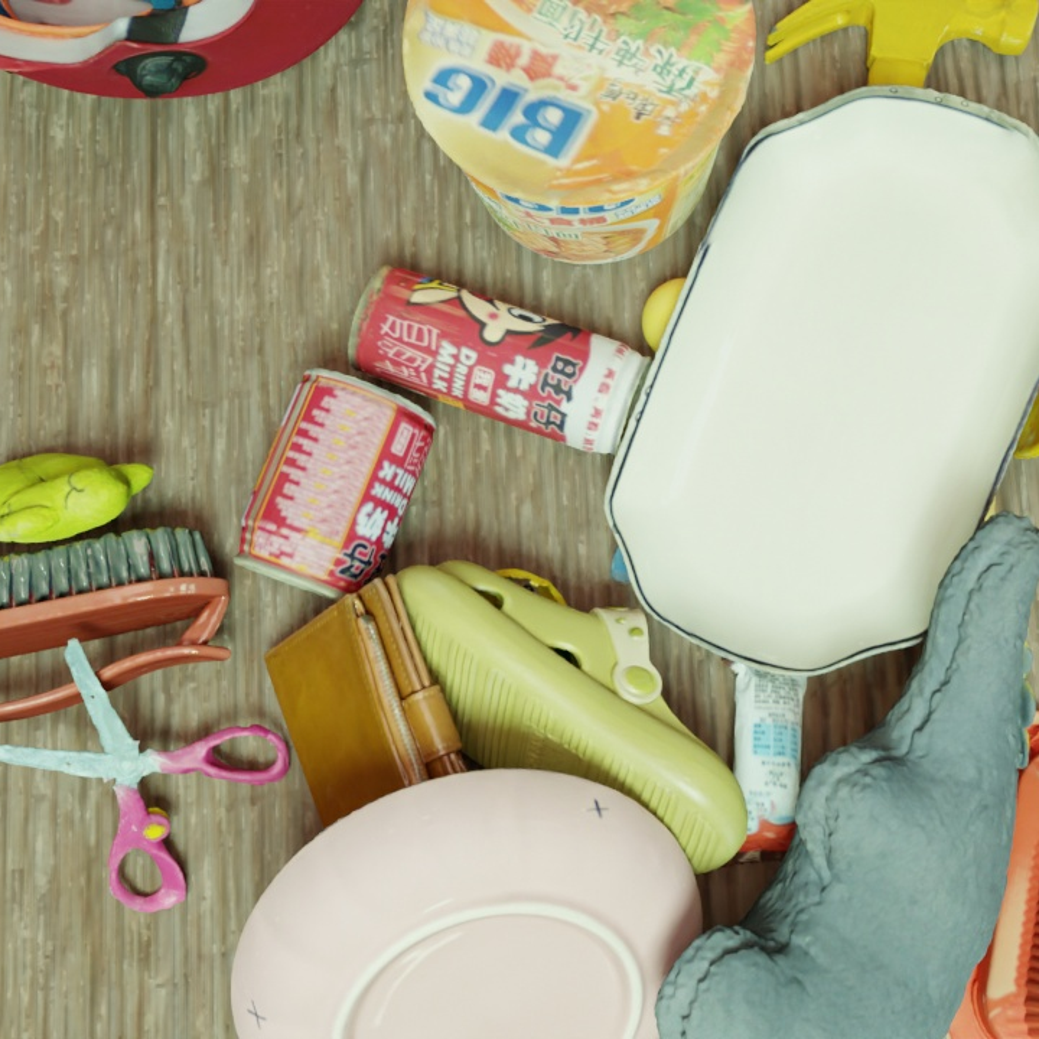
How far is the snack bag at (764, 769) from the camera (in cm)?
60.1
